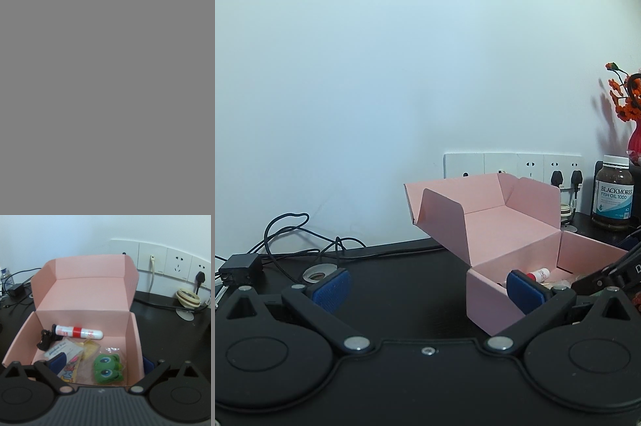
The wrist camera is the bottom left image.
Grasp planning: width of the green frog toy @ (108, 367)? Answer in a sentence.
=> Width-wise, the green frog toy @ (108, 367) comes in at 1.6 inches.
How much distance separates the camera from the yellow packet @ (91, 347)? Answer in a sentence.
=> From the lens, the yellow packet @ (91, 347) is about 7.6 inches away.
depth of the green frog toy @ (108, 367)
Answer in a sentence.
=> The camera sees the green frog toy @ (108, 367) at a depth of 6.1 inches.
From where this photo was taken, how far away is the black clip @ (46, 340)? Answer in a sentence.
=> The distance between the lens and the black clip @ (46, 340) is 7.5 inches.
